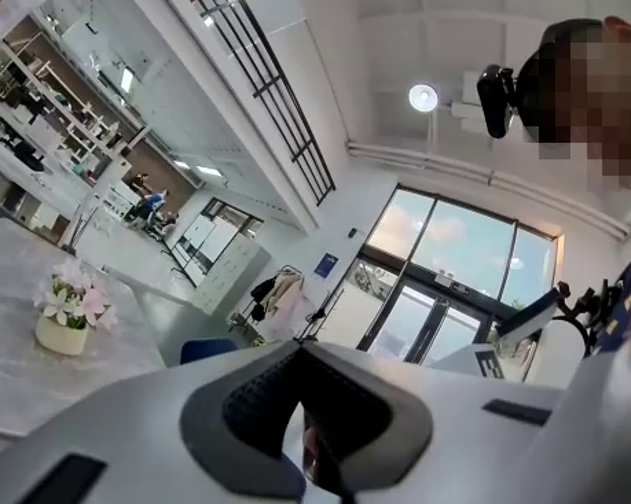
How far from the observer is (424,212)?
12.876 feet

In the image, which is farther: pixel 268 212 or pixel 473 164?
pixel 268 212

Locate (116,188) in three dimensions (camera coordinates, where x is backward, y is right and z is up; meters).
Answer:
(-3.233, -4.302, 1.339)

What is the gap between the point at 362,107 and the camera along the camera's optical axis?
13.394 feet

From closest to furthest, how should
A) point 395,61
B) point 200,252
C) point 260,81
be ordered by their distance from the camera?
1. point 260,81
2. point 395,61
3. point 200,252

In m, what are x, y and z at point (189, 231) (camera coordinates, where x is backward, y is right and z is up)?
(-5.381, -3.669, 0.578)

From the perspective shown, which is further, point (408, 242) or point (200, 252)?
point (200, 252)

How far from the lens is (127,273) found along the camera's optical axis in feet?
8.618

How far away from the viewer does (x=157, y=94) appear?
8.029ft

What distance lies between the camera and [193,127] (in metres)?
3.094

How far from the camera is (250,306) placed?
12.654 ft

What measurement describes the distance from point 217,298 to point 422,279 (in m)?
3.808

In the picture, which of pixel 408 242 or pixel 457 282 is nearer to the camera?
pixel 457 282

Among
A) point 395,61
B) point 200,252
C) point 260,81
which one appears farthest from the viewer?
point 200,252

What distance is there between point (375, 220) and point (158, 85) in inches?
180.13

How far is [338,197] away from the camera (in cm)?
445.1

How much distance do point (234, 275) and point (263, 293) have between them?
2.821 feet

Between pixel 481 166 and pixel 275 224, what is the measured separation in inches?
176.10

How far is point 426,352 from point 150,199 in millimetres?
7101

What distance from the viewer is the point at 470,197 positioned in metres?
3.649

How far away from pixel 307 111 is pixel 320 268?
9.360ft

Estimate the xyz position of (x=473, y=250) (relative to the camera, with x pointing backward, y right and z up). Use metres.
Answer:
(-3.379, 2.924, -0.003)

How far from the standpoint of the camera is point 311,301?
3379mm
